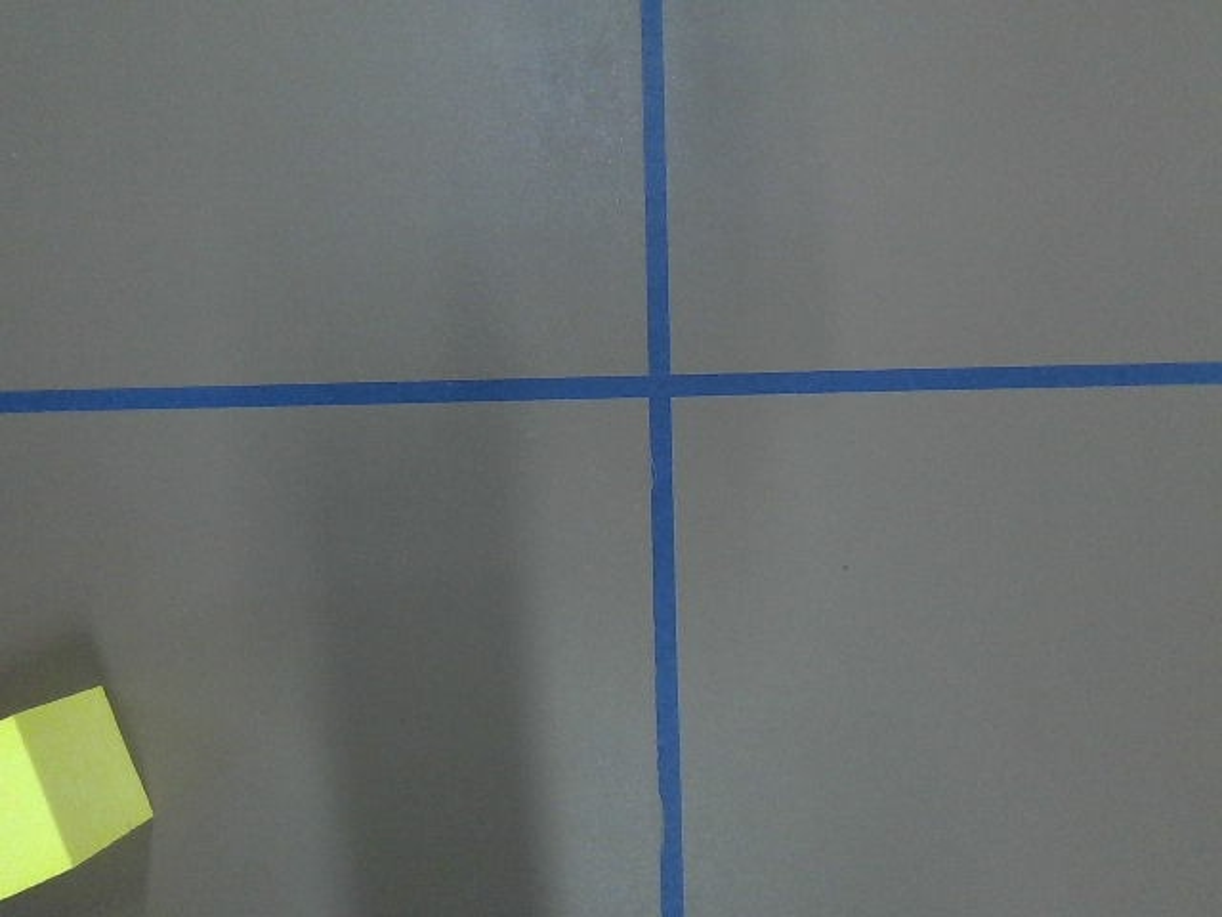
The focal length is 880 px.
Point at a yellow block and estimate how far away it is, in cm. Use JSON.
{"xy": [73, 797], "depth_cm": 34.6}
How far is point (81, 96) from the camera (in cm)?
41.2
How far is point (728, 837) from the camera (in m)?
0.391
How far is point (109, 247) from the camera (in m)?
0.408
